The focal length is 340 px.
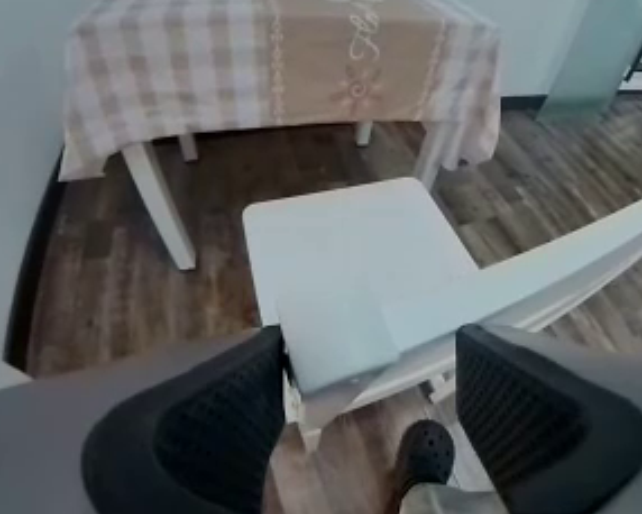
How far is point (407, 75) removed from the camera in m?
0.580

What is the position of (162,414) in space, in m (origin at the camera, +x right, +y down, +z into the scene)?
(-0.028, 0.029, 0.059)

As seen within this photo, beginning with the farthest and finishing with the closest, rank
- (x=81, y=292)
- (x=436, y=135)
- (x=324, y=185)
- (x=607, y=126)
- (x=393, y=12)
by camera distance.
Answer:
(x=607, y=126), (x=324, y=185), (x=81, y=292), (x=436, y=135), (x=393, y=12)

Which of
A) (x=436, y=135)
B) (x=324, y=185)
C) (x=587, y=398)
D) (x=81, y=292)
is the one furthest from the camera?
(x=324, y=185)

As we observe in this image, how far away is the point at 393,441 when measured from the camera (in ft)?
2.693

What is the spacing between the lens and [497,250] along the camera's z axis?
1131mm

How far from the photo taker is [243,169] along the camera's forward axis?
1.277 m

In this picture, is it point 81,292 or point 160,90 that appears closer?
point 160,90

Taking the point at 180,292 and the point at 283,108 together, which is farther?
the point at 180,292

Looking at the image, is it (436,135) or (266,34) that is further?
(436,135)

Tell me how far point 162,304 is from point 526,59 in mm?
1961

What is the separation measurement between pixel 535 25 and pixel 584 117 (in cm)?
90.0

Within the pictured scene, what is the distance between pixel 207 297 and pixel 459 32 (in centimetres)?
94.0

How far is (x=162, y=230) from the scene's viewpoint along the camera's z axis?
2.837 ft

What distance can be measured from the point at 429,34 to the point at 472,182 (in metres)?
0.922

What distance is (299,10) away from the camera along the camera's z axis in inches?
18.03

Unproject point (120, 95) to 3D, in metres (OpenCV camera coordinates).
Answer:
(-0.356, -0.256, 0.506)

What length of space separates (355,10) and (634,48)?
2.259 m

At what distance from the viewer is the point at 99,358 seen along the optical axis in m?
0.883

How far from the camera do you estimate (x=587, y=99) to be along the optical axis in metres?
1.593

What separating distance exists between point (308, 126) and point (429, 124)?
78.3 centimetres

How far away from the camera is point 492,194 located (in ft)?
4.212

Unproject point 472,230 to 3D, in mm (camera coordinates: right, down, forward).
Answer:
(556, -83, 1178)
